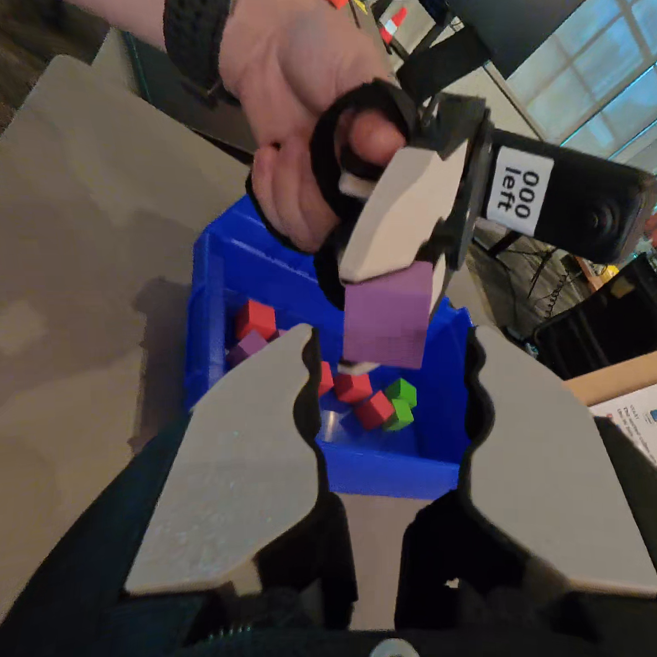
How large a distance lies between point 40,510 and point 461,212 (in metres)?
0.26

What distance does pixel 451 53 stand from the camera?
213.2 cm

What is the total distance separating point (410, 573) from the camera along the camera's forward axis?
0.36 meters

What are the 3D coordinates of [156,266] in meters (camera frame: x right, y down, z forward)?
(-0.135, -0.050, 0.402)

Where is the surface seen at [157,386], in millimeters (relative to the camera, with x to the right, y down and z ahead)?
(-115, 42, 338)

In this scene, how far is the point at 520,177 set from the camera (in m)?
0.22

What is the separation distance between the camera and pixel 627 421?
1.382ft

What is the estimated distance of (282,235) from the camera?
0.797 feet

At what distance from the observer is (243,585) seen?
6.4 cm

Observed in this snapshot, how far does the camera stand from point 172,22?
245 millimetres

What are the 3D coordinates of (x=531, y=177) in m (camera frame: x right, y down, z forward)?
(0.105, -0.077, 0.218)

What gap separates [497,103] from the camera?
4805 mm

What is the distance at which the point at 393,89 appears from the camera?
0.17 meters

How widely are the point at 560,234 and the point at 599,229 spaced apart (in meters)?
0.02
